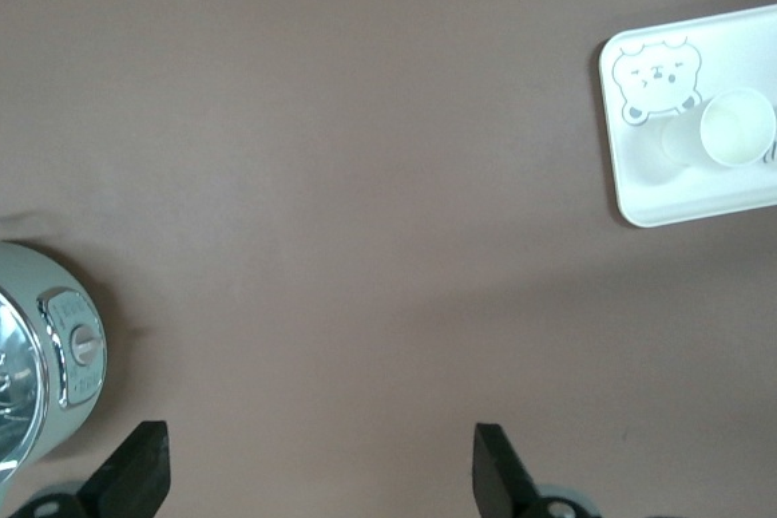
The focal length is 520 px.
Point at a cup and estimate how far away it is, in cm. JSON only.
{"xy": [728, 131], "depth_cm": 56.2}
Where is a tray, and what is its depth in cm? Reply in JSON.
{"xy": [659, 71], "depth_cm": 58.7}
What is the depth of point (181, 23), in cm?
57.8
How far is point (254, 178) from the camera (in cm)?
59.2
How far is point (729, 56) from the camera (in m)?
0.59
